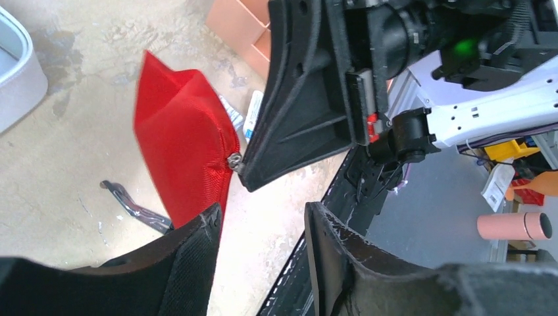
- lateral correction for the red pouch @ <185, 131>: left
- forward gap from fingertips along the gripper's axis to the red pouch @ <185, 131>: 6 cm
